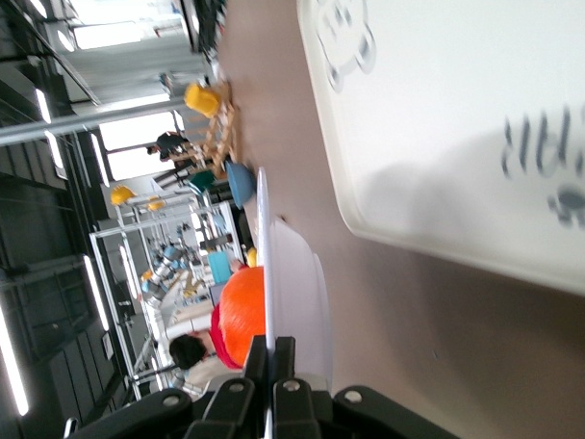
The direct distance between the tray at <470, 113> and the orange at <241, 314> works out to 7.3 in.
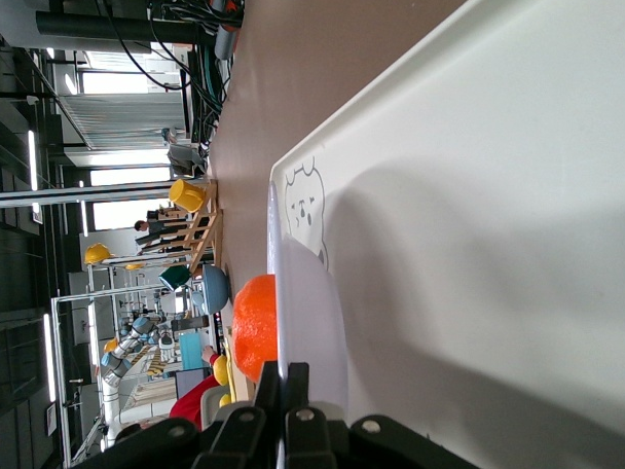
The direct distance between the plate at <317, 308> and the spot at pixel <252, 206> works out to 18.1 in.
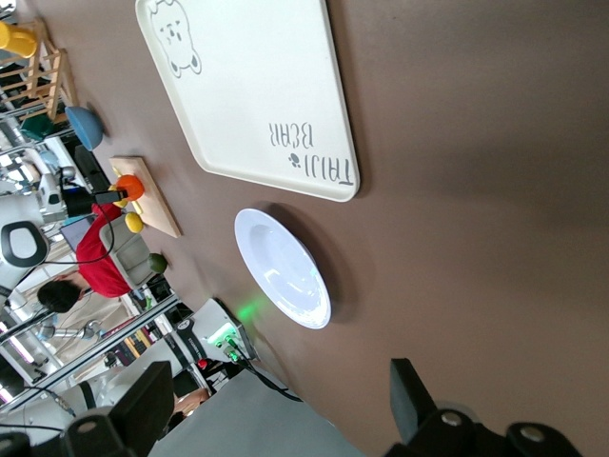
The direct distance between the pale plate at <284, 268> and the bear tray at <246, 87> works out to 11.6 in.
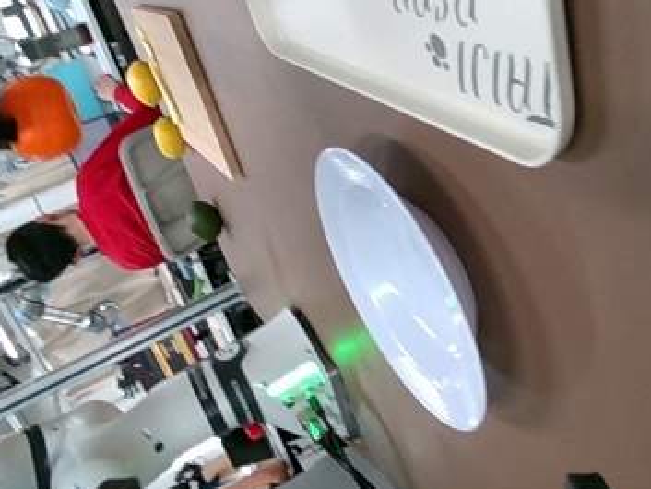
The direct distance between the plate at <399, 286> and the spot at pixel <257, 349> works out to 21.2 in.
